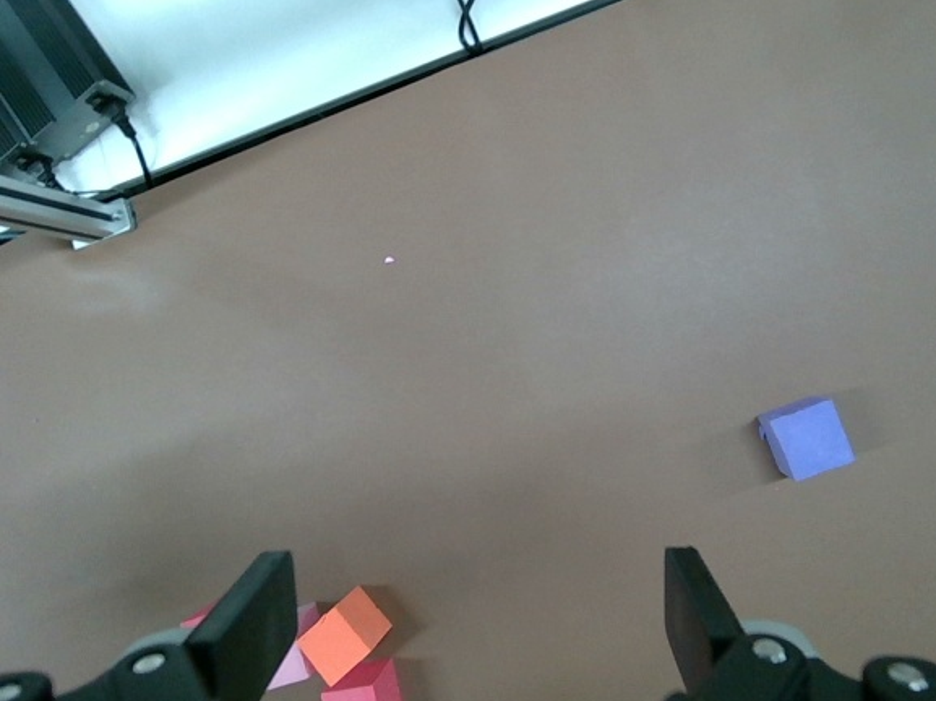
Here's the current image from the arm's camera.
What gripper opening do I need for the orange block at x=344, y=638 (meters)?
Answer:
0.058 m
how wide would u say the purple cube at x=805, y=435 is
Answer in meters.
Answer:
About 0.069 m.
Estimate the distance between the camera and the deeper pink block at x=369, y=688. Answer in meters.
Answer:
Close to 0.642 m.
